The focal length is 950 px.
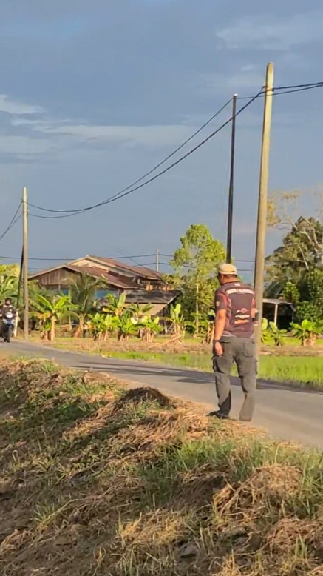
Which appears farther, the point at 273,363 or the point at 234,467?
the point at 273,363

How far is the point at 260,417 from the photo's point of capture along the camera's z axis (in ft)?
41.2

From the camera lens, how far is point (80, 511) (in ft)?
28.1

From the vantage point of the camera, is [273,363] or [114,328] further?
[114,328]

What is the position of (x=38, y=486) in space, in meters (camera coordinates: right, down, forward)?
(-1.36, 2.18, 10.34)

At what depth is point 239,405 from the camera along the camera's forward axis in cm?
1362

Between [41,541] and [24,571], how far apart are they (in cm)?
36

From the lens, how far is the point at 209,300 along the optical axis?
169 feet

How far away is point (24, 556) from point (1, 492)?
2690 mm

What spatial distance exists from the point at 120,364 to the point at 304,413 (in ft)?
38.3

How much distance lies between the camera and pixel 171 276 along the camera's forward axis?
58629 mm

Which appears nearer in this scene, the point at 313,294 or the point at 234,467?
the point at 234,467

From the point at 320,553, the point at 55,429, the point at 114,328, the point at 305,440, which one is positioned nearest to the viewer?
the point at 320,553

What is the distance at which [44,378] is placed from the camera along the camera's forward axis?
1548cm

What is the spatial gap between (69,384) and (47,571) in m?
6.34

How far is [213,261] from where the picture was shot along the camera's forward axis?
179 ft

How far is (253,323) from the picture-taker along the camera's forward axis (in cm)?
1035

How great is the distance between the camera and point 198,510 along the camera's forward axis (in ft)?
22.8

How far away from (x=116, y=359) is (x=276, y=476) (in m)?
21.8

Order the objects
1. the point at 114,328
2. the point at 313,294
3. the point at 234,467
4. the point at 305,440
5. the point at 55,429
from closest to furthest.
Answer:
the point at 234,467 < the point at 305,440 < the point at 55,429 < the point at 114,328 < the point at 313,294

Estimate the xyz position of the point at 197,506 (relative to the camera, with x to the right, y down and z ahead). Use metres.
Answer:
(0.27, 1.62, 7.02)

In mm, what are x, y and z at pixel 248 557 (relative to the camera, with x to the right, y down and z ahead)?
(540, 1668, 5844)

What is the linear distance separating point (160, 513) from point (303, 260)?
58768mm
